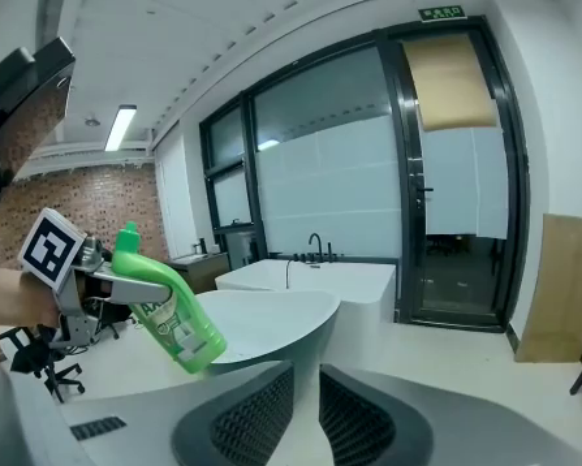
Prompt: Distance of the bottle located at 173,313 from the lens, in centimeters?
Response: 24.0 centimeters.

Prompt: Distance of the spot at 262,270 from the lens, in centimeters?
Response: 191.7 centimeters.

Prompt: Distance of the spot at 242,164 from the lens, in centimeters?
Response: 234.9 centimeters.

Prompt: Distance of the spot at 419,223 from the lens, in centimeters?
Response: 134.9 centimeters.

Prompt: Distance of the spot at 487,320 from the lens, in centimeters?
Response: 104.2 centimeters.

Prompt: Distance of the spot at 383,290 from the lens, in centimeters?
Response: 100.5 centimeters.

